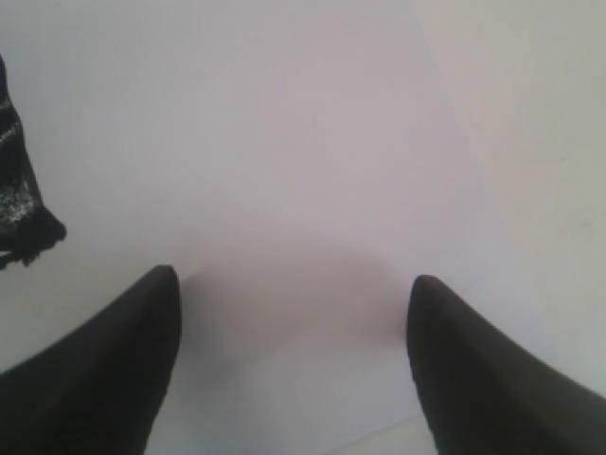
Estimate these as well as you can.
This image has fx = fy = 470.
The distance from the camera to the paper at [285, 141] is 0.14 metres.
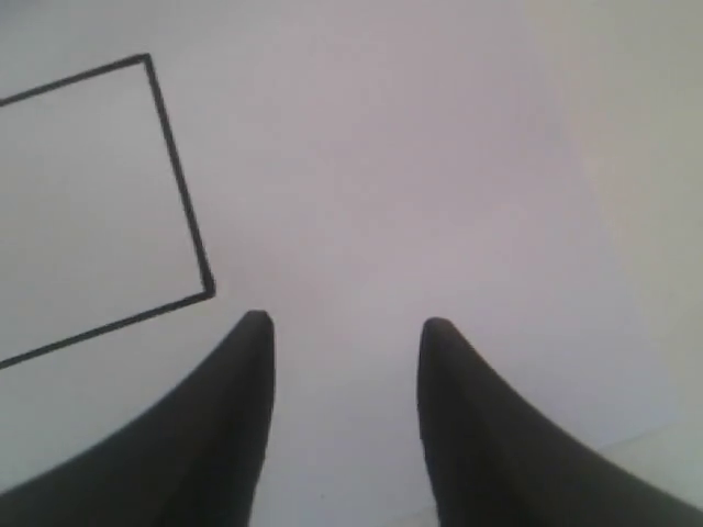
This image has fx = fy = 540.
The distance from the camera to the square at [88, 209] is 0.18 metres.
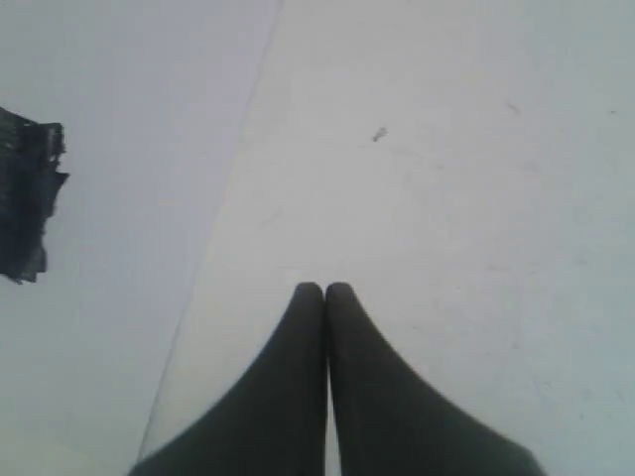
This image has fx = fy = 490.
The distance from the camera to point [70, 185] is 0.24 metres.
